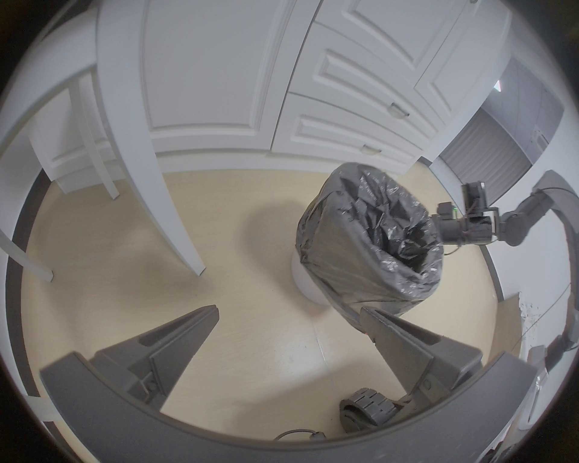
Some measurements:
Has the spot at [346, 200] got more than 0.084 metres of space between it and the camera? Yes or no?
yes
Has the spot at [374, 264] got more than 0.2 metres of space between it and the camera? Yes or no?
no
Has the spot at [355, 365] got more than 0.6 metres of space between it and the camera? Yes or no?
no
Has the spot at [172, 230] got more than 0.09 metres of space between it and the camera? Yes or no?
yes
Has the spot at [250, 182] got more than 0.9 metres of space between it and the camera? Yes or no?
no
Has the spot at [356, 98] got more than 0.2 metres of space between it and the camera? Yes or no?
yes
